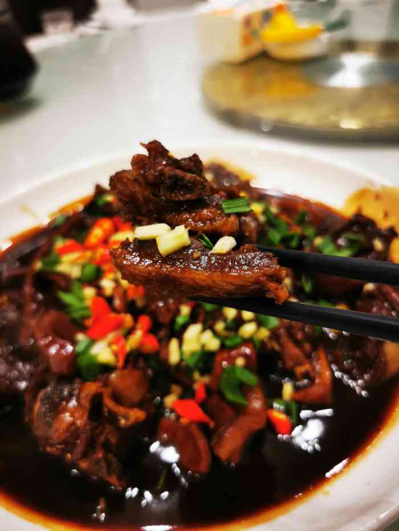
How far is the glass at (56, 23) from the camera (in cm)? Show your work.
Endpoints: (42, 22), (73, 22)
Actual size ≈ 7.3 cm
Size in the image = 73 − 42 = 31 px
Focal length ≈ 410 px
Distance from the camera = focal length × actual size / size in the image = 410 × 7.3 / 31 = 96.5 cm
